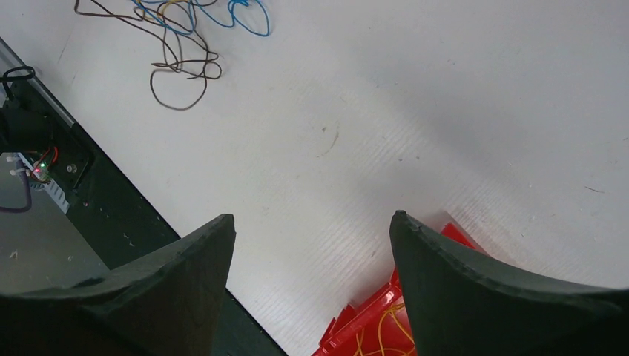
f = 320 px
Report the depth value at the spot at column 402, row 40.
Estimated at 30.8cm.

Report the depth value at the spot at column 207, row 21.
Estimated at 37.9cm.

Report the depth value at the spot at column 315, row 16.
Estimated at 33.4cm.

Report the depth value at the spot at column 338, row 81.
Estimated at 33.3cm.

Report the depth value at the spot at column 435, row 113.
Estimated at 30.4cm.

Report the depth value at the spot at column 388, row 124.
Estimated at 32.0cm.

